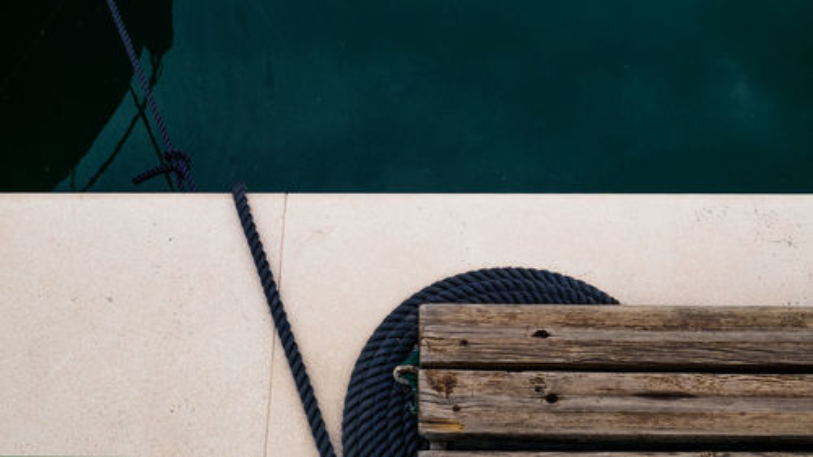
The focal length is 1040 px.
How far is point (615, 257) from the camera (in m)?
1.860
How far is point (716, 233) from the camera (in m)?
1.884
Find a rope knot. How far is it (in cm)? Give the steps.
Position in the image: (171, 166)
Opposite edges: (134, 178), (191, 169)
Size in the image = √((191 − 134)² + (178 − 169)²) = 58 px
Real size ≈ 12.0 cm
Distance = focal length × real size / size in the image = 1040 × 12.0 / 58 = 215.2 cm
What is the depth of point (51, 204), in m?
1.889
